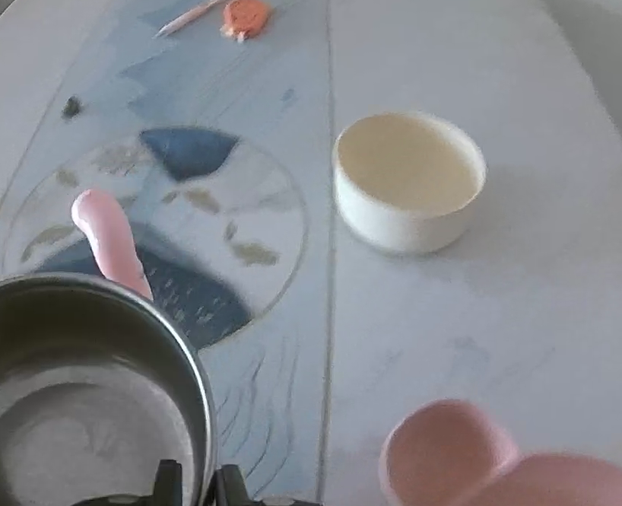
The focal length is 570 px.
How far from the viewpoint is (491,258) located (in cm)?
42.1

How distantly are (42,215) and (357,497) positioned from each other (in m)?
0.336

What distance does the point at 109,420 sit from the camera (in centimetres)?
16.9

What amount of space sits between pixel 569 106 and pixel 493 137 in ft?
0.425

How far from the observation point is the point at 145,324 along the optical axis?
16.2 cm

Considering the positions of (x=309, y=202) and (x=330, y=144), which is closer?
(x=309, y=202)

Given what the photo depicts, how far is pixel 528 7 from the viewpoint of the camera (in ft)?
2.305

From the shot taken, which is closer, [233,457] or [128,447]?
[128,447]

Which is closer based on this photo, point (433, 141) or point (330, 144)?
point (433, 141)

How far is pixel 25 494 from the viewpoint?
0.508 feet

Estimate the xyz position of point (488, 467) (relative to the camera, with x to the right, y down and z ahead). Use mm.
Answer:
(97, 107, 273)

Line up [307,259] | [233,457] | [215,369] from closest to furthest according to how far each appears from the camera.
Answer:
[233,457] → [215,369] → [307,259]

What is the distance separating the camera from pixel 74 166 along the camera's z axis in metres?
0.478

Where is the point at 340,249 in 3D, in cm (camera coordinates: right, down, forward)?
(2.2, -0.3, 42.0)

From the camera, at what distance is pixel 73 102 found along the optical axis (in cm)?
52.4

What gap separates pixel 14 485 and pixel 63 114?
0.456 m

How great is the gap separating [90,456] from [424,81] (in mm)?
504

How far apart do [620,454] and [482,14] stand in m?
0.558

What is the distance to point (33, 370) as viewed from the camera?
0.171 metres

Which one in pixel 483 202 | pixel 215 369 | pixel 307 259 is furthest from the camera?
pixel 483 202

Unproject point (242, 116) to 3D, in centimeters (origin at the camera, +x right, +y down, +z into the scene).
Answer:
(-6.0, -12.9, 51.8)

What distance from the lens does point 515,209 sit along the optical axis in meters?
0.454

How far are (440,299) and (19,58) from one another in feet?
1.861
